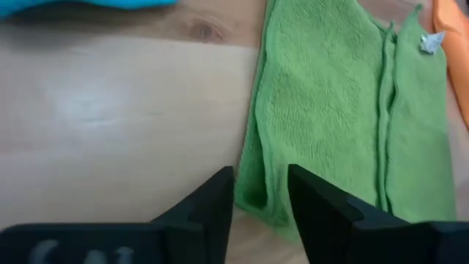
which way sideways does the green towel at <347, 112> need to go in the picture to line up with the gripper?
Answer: left
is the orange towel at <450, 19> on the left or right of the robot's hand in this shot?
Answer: right
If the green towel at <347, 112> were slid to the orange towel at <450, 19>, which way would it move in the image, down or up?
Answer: up
